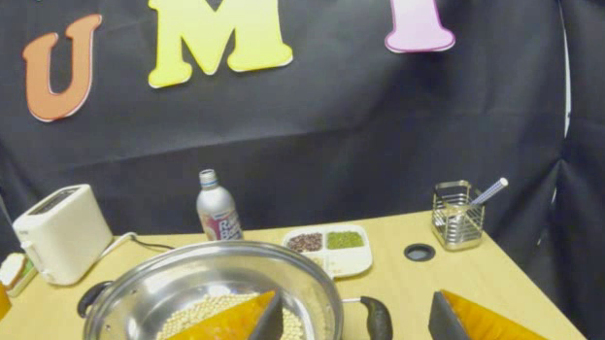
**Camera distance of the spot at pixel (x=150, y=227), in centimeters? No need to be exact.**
The spot at pixel (x=150, y=227) sits about 84 cm away.

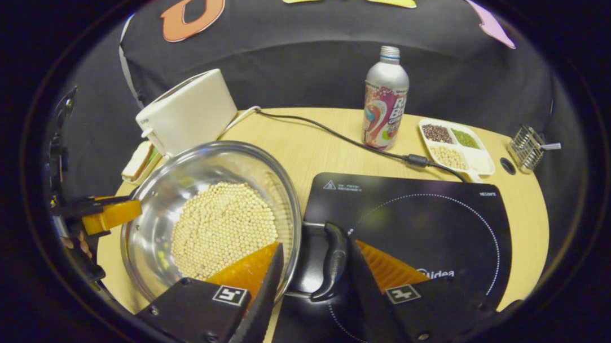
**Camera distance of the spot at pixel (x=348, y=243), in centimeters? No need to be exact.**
The spot at pixel (x=348, y=243) sits about 14 cm away.

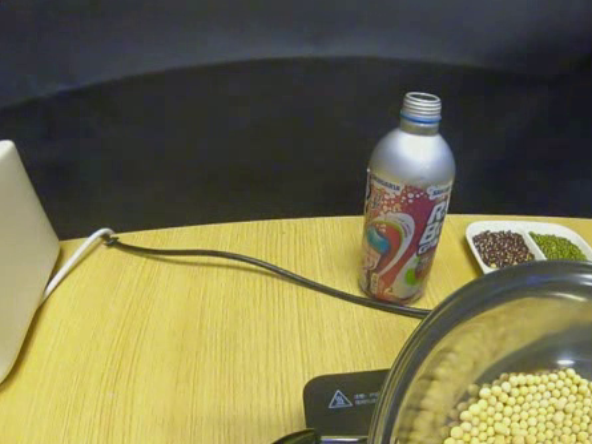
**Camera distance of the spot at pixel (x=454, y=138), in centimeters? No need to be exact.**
The spot at pixel (x=454, y=138) sits about 54 cm away.

